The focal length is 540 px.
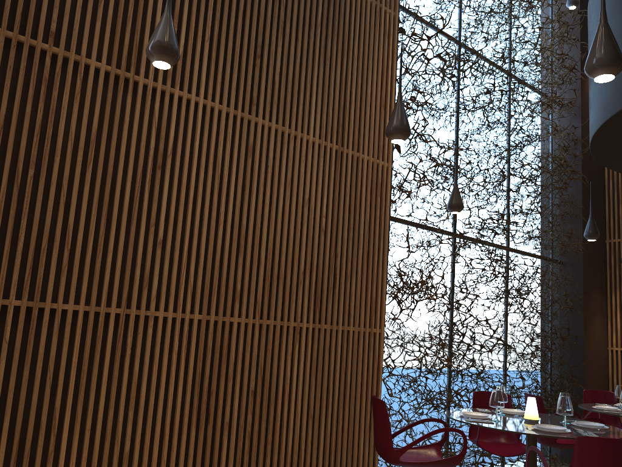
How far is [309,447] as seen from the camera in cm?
526

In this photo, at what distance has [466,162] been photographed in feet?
25.3

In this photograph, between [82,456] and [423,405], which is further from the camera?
[423,405]

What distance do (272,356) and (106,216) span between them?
2.00 meters

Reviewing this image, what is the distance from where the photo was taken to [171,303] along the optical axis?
14.8 ft

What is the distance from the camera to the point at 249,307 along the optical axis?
16.4ft

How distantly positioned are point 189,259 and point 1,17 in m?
2.28

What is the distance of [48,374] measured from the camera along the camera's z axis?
153 inches

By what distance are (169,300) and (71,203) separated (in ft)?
3.58

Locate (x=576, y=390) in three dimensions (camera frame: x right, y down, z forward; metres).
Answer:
(4.30, 2.30, 8.70)

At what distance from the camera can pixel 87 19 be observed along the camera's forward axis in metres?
4.25

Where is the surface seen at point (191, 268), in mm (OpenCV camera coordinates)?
(-1027, 176, 4634)

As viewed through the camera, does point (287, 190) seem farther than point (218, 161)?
Yes

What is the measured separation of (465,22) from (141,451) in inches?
295

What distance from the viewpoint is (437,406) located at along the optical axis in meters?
6.85

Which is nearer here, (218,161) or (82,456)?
(82,456)

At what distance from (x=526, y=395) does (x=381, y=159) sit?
3.56 metres

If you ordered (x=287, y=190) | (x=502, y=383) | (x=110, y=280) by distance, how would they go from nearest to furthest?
(x=110, y=280) → (x=287, y=190) → (x=502, y=383)

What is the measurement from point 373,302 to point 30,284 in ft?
11.2

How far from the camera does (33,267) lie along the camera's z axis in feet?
12.9

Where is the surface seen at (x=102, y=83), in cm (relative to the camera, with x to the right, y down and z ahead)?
(-166, -131, 429)

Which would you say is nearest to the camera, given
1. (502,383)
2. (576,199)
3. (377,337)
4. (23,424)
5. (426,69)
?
(23,424)

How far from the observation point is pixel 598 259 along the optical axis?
958 cm
